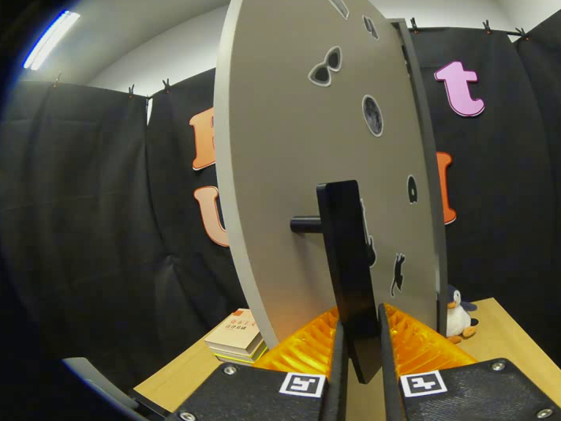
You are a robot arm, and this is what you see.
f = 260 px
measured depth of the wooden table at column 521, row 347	35.3 centimeters
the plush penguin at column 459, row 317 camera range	53.0 centimeters
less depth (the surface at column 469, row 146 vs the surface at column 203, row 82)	the surface at column 469, row 146
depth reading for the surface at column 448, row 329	53.4 centimeters
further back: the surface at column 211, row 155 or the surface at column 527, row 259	the surface at column 211, row 155
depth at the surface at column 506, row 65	54.5 centimeters
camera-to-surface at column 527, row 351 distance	32.4 centimeters
